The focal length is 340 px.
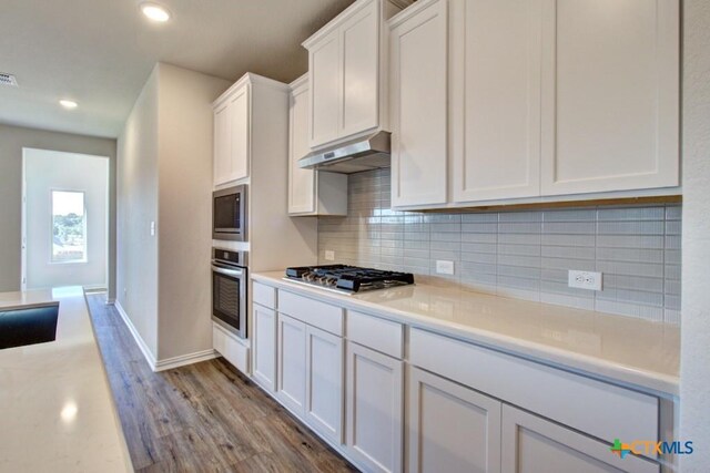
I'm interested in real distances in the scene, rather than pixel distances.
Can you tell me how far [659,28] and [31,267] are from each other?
30.0 ft

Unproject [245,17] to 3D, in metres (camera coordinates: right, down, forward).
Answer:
(-0.75, -1.50, 2.33)

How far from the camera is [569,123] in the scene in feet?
4.13

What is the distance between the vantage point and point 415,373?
4.60 feet

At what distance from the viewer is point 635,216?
1.36 metres

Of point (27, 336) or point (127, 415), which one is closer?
point (27, 336)

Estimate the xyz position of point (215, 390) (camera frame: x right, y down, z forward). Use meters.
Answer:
(-1.07, 1.18, 2.62)

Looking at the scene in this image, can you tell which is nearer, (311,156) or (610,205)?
(610,205)

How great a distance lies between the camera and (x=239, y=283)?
8.96 feet

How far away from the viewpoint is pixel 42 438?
0.59 m

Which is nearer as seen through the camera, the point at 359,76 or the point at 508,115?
the point at 508,115

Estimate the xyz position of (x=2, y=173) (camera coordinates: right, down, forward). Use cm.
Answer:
(-487, -87, 471)

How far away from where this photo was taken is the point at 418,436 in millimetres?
1392

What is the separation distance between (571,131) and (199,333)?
10.6 ft

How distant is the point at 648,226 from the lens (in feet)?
4.38

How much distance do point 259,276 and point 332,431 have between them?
46.5 inches

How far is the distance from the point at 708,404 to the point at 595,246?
31.7 inches

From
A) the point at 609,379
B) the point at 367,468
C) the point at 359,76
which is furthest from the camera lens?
the point at 359,76

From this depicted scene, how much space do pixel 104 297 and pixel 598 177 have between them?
24.2ft

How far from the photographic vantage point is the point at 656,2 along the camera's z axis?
1.07 m

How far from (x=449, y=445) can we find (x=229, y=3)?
8.93 ft

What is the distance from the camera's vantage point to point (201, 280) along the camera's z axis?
318 cm

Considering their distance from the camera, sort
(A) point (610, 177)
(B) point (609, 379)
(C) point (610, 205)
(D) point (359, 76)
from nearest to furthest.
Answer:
(B) point (609, 379), (A) point (610, 177), (C) point (610, 205), (D) point (359, 76)
